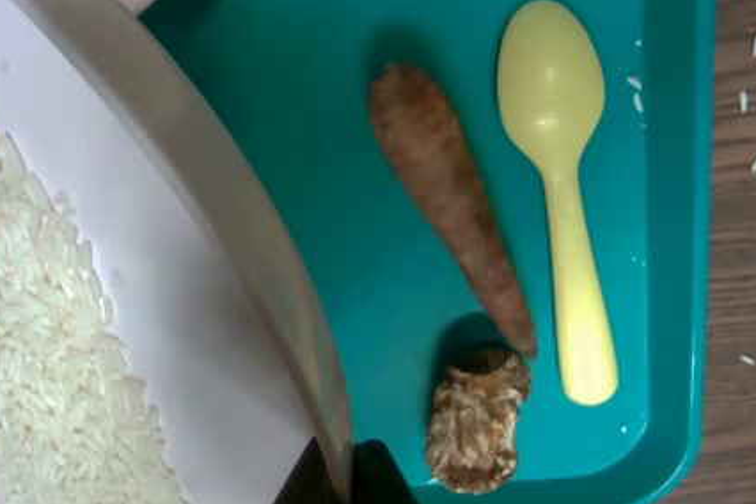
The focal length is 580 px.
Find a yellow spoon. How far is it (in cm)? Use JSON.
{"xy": [549, 73], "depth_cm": 18.6}
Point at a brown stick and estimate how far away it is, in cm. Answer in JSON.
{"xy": [414, 119], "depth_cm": 18.3}
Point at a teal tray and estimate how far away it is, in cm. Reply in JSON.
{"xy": [281, 25], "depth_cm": 19.9}
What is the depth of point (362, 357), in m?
0.253
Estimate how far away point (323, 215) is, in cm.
22.8
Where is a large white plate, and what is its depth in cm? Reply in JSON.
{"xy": [201, 354], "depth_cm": 10.6}
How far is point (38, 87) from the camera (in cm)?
8.6
